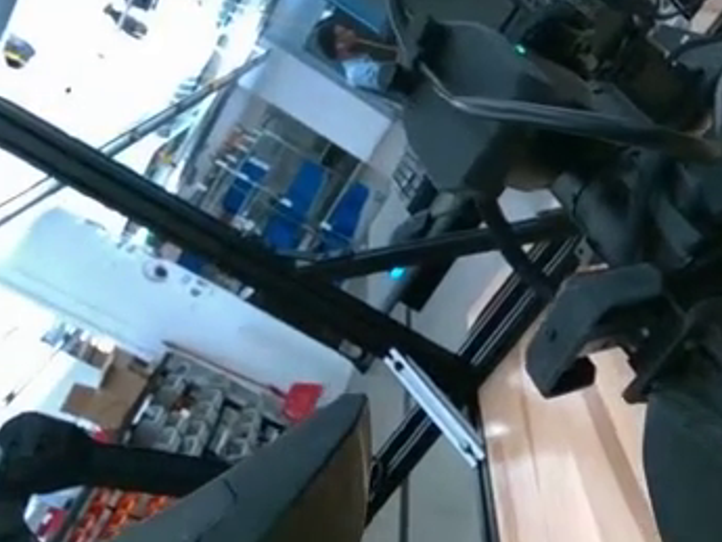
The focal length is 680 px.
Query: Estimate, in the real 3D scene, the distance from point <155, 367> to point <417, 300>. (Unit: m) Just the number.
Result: 4.64
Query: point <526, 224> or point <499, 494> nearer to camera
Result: point <499, 494>
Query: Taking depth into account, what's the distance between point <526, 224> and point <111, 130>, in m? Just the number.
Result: 4.72
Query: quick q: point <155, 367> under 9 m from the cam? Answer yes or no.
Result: yes
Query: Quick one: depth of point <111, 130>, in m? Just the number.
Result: 4.92
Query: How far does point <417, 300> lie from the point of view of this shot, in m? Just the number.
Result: 1.11
